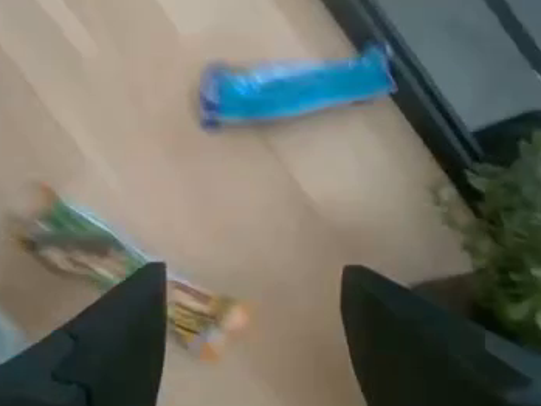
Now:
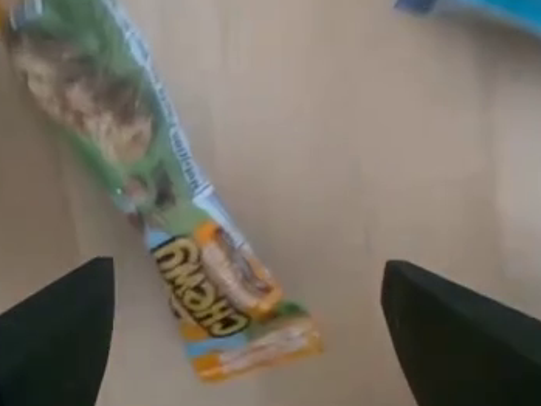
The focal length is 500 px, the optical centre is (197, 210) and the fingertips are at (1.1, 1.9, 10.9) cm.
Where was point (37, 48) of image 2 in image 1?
[48, 244]
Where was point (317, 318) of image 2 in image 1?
[246, 300]
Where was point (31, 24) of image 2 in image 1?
[44, 235]
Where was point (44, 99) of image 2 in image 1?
[61, 265]
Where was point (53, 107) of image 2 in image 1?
[68, 266]
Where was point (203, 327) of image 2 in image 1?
[191, 331]
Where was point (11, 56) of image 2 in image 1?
[35, 253]
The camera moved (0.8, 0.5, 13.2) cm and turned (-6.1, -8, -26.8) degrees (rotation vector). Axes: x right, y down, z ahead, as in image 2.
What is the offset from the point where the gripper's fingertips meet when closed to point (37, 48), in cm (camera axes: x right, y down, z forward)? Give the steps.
In image 1: (48, 244)
Lens distortion: small
With the camera's turn undone = (48, 244) rotated by (6.1, 8, 26.8) degrees = (131, 139)
Shift in x = 131 - 37 = 94 px
Pixels from centre = 131 - 197 = -66 px
Depth = (focal length * move right - pixels from centre * move ahead) / shift = (500 * 0.8 - (-66) * 13.2) / 94 = (400 - (-871.2)) / 94 = 1271.2 / 94 = 13.5 cm
Right of the camera = (x - centre x) * depth / focal length = (37 - 197) * 13.5 / 500 = -4.3 cm
Down from the camera = (y - centre y) * depth / focal length = (48 - 210) * 13.5 / 500 = -4.4 cm
Offset = (right, down, depth) - fingertips = (-4.3, -4.4, 13.5) - (1.1, 1.9, 10.9) = (-5.4, -6.3, 2.6) cm
Between the fingers? no
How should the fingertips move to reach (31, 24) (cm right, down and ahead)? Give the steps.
In image 1: (44, 235)
Lens distortion: small
With the camera's turn undone = (44, 235) rotated by (6.1, 8, 26.8) degrees = (132, 129)
Shift in y = 129 - 24 = 105 px
Pixels from centre = 129 - 210 = -81 px
Depth = (focal length * move down - pixels from centre * move ahead) / shift = (500 * 0.5 - (-81) * 13.2) / 105 = (250 - (-1069.2)) / 105 = 1319.2 / 105 = 12.6 cm
Right of the camera = (x - centre x) * depth / focal length = (31 - 197) * 12.6 / 500 = -4.2 cm
Down from the camera = (y - centre y) * depth / focal length = (24 - 210) * 12.6 / 500 = -4.7 cm
Offset = (right, down, depth) - fingertips = (-4.2, -4.7, 12.6) - (1.1, 1.9, 10.9) = (-5.3, -6.6, 1.7) cm
Between the fingers? no
